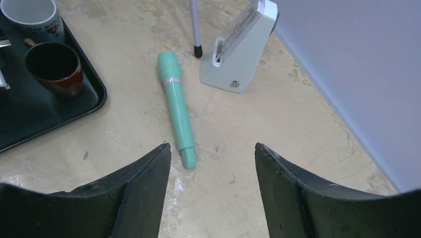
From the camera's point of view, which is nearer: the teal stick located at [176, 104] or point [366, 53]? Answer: the teal stick located at [176, 104]
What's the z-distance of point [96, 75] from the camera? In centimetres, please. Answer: approximately 39 centimetres
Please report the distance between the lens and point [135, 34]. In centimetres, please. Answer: approximately 47 centimetres
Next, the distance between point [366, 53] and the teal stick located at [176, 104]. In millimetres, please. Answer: approximately 457 millimetres
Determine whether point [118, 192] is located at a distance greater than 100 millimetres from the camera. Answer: no
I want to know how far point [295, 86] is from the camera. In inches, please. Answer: approximately 23 inches
